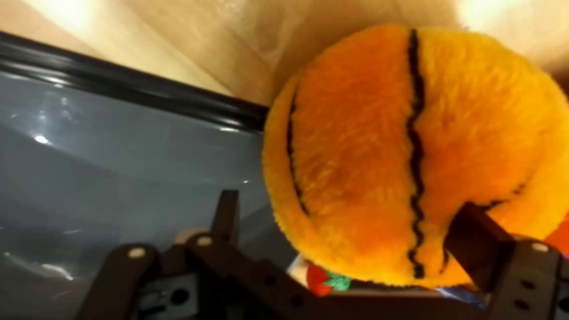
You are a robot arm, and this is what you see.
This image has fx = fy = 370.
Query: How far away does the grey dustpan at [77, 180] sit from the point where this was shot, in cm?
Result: 21.6 cm
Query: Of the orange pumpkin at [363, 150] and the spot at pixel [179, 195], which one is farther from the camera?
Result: the spot at pixel [179, 195]
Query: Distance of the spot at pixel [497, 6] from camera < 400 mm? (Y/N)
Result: Y
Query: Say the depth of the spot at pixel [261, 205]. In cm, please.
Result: 26.6 cm
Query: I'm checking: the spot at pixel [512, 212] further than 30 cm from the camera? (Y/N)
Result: N
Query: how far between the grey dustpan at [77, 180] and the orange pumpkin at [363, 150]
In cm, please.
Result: 17.1 cm
